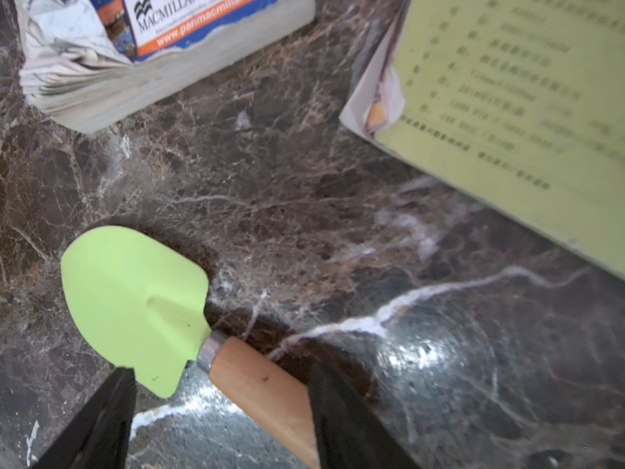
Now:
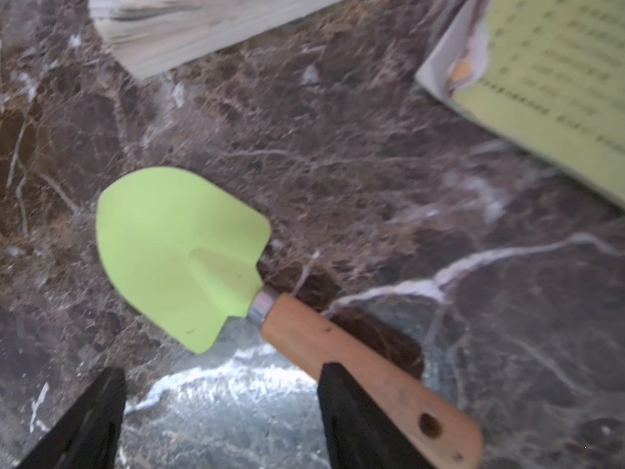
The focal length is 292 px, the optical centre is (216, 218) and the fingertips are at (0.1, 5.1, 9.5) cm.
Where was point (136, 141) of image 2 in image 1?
[92, 192]
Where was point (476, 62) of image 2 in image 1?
[389, 106]
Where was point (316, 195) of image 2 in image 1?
[258, 238]
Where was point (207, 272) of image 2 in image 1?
[162, 321]
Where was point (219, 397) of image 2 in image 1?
[188, 433]
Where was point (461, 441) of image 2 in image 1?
out of view
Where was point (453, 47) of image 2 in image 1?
[367, 92]
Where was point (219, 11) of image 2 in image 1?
[143, 75]
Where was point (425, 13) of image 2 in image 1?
[345, 53]
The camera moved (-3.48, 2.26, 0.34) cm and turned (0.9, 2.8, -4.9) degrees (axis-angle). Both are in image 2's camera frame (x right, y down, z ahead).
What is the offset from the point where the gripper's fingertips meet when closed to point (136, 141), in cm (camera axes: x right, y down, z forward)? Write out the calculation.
In image 1: (92, 192)
Lens distortion: small
With the camera's turn undone = (92, 192) rotated by (-0.9, -2.8, 4.9) degrees = (78, 185)
Parallax in x = 78 - 136 = -58 px
Pixels from centre = 78 - 216 = -138 px
Depth = (focal length * move right - pixels from centre * move ahead) / parallax = (292 * (-3.48) - (-138) * 0.34) / (-58) = (-1016.16 - (-46.92)) / (-58) = -969.24 / (-58) = 16.7 cm
Right of the camera: about -4.6 cm
Down from the camera: about -4.1 cm
Offset = (right, down, depth) - fingertips = (-4.6, -4.1, 16.7) - (0.1, 5.1, 9.5) = (-4.7, -9.2, 7.2) cm
Would the fingertips close on that exact spot? no
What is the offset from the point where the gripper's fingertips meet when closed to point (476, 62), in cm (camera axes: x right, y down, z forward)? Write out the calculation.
In image 1: (389, 106)
Lens distortion: small
With the camera's turn undone = (389, 106) rotated by (-0.9, -2.8, 4.9) degrees = (378, 128)
Parallax in x = 378 - 476 = -98 px
Pixels from centre = 378 - 216 = 162 px
Depth = (focal length * move right - pixels from centre * move ahead) / parallax = (292 * (-3.48) - 162 * 0.34) / (-98) = (-1016.16 - 55.08) / (-98) = -1071.24 / (-98) = 10.9 cm
Right of the camera: about 9.7 cm
Down from the camera: about -5.5 cm
Offset = (right, down, depth) - fingertips = (9.7, -5.5, 10.9) - (0.1, 5.1, 9.5) = (9.6, -10.6, 1.4) cm
Would the fingertips close on that exact spot? no
